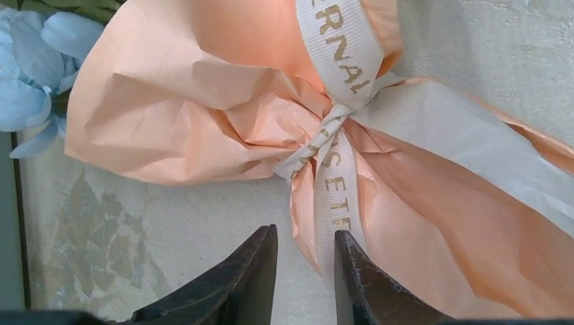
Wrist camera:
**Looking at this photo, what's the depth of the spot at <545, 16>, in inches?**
8.0 in

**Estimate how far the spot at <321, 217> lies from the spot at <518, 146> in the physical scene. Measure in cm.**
9.5 cm

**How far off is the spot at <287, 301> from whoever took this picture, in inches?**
9.6 in

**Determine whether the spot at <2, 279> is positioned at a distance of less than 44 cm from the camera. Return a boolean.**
true

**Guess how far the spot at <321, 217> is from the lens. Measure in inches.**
7.2 in

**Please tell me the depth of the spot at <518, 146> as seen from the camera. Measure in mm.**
109 mm

